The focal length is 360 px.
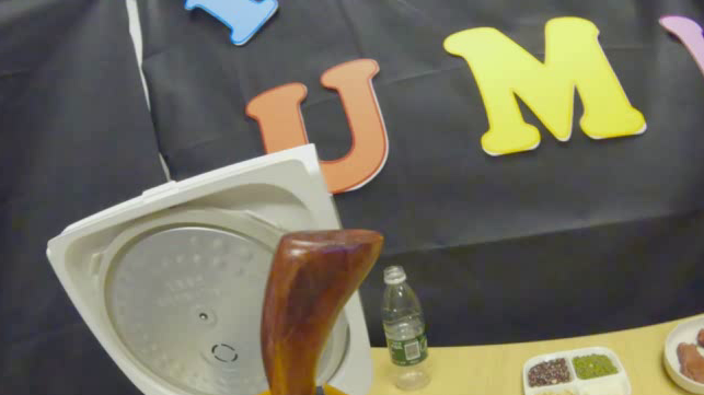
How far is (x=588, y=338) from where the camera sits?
471mm

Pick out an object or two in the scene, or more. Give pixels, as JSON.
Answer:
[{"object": "water bottle", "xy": [405, 344]}, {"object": "lid", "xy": [205, 289]}]

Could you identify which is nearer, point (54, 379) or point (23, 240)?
point (54, 379)

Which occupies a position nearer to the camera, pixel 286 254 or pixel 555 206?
pixel 286 254

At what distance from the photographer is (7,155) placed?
0.625m

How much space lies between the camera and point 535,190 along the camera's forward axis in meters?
0.624

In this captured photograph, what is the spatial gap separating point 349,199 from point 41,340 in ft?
2.813

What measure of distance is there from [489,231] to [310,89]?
0.506m

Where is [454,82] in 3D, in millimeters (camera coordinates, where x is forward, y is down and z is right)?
(658, -268, 213)

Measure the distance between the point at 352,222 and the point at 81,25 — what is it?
1.140 metres

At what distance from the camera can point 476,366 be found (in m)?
0.527

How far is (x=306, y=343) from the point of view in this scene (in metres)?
0.099

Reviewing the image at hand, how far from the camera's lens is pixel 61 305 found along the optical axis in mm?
625

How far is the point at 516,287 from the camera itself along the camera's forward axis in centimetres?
64.1

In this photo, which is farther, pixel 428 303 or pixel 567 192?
pixel 428 303

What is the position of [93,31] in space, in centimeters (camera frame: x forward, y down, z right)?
(80.6, -69.4, -80.1)

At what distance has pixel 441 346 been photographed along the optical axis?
67.9cm

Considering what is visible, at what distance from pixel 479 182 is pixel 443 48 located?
0.321 metres
